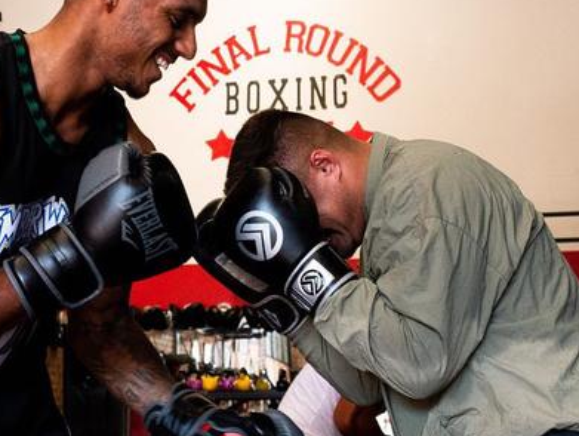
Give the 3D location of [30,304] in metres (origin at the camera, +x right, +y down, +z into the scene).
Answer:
(-0.42, 0.14, 1.59)

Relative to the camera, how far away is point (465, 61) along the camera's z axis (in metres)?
7.10

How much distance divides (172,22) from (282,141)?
0.38 metres

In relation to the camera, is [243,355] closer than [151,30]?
No

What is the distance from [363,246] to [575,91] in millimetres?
5274

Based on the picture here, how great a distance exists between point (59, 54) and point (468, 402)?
103 centimetres

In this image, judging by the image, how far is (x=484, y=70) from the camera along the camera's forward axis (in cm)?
705

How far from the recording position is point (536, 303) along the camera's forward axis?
191 centimetres

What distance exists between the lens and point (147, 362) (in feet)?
7.09

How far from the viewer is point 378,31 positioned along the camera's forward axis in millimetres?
7240

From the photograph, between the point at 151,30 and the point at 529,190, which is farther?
the point at 529,190

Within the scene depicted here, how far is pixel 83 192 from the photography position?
6.07 feet

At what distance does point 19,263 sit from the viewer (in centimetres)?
161

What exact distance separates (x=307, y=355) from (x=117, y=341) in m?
0.42

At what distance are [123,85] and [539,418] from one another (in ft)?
3.37

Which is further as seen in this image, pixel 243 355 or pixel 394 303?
pixel 243 355

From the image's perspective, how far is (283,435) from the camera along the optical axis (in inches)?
82.6

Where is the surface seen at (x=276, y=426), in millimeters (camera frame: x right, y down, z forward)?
(-28, 445, 2117)

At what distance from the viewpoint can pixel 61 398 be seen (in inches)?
294

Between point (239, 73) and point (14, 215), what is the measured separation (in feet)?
18.5

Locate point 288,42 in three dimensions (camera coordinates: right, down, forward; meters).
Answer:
(-0.01, -1.28, 7.37)
